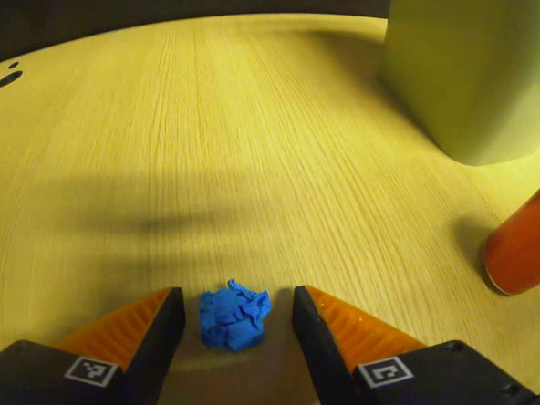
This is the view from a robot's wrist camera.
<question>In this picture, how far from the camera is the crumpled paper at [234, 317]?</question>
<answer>around 5.1 in</answer>
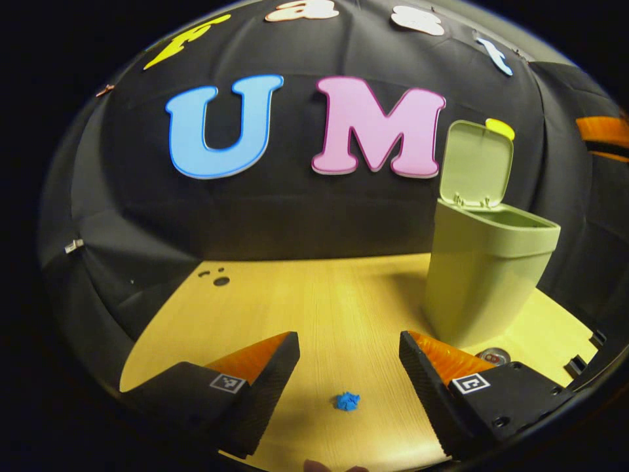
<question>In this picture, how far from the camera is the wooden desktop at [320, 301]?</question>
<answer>around 18.3 in</answer>
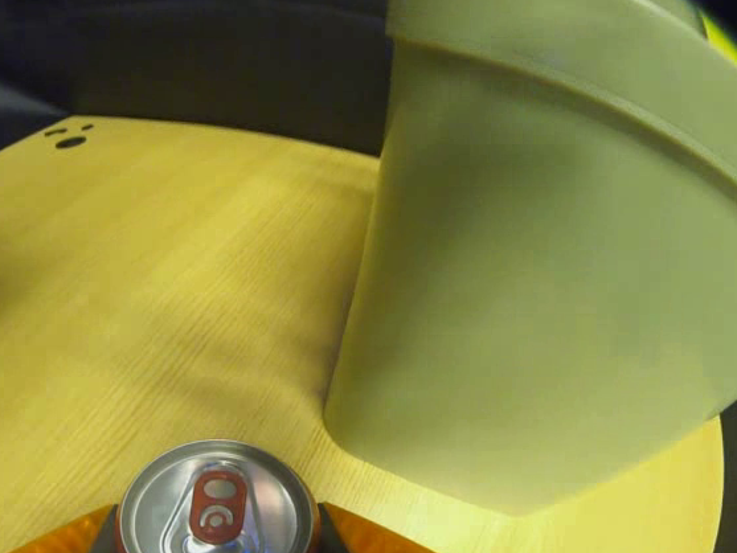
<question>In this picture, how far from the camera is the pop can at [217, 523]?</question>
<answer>around 4.1 in</answer>
